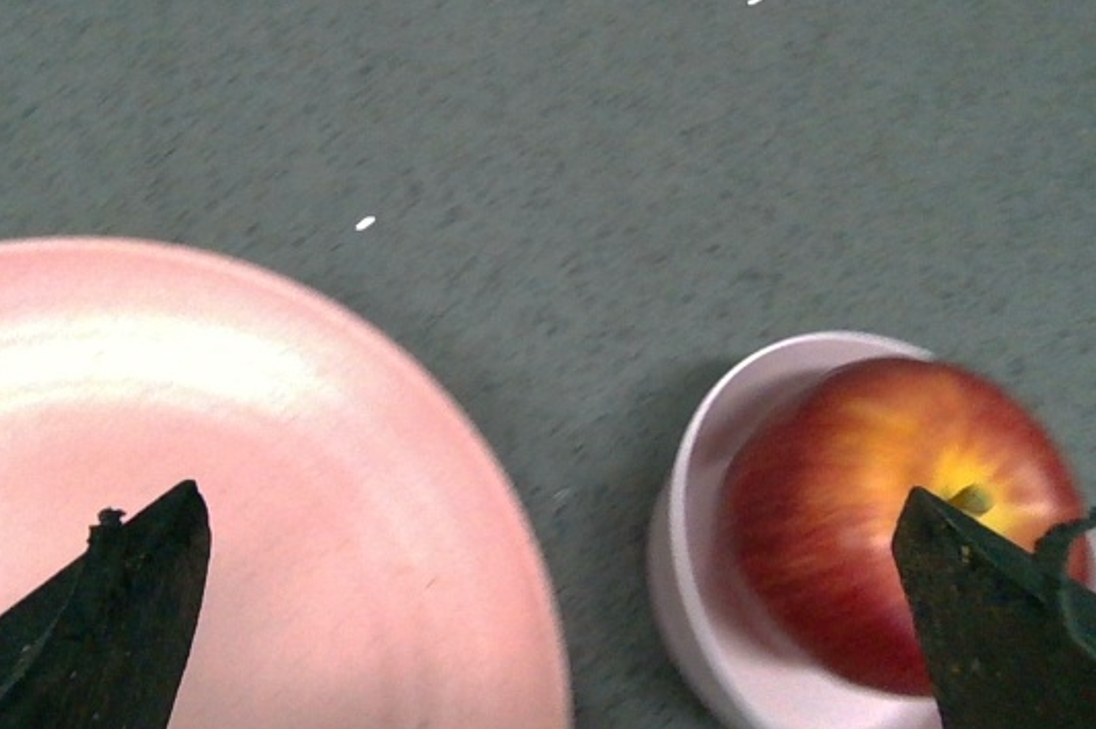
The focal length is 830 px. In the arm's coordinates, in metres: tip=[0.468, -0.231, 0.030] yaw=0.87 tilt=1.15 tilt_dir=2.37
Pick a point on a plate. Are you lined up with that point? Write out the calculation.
Plate: at (223, 396)
Spot straight below the gripper: (421, 726)
Offset right in the image ≈ -0.059 m
Offset up in the image ≈ 0.076 m
Image right, in the arm's axes = (cos(yaw), sin(yaw)) = (cos(0.87), sin(0.87)) = (0.645, 0.764)
Image up, in the arm's axes = (-sin(yaw), cos(yaw)) = (-0.764, 0.645)
Move = offset right · image right + offset up · image up = -0.059 · (0.645, 0.764) + 0.076 · (-0.764, 0.645) = (-0.096, 0.004) m
Target = tip + move = (0.468, -0.231) + (-0.096, 0.004) = (0.372, -0.227) m
Length of the move = √((-0.096)² + 0.004²) = 0.096 m
Lined up (within 0.02 m)? 0.096 ≥ 0.02, so no
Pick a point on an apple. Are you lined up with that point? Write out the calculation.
Apple: at (841, 499)
Spot straight below the gripper: (421, 726)
Offset right in the image ≈ 0.082 m
Offset up in the image ≈ 0.038 m
Image right, in the arm's axes = (cos(yaw), sin(yaw)) = (cos(0.87), sin(0.87)) = (0.645, 0.764)
Image up, in the arm's axes = (-sin(yaw), cos(yaw)) = (-0.764, 0.645)
Move = offset right · image right + offset up · image up = 0.082 · (0.645, 0.764) + 0.038 · (-0.764, 0.645) = (0.024, 0.087) m
Target = tip + move = (0.468, -0.231) + (0.024, 0.087) = (0.492, -0.144) m
Length of the move = √(0.024² + 0.087²) = 0.090 m
Lined up (within 0.02 m)? 0.090 ≥ 0.02, so no
